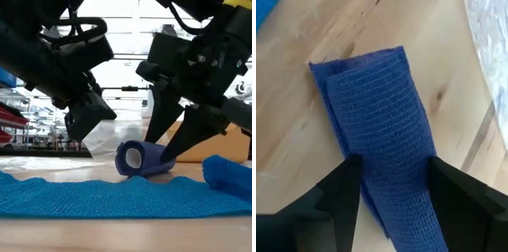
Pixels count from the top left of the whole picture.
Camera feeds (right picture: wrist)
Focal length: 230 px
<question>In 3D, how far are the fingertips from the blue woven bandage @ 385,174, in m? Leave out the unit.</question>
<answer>0.006</answer>
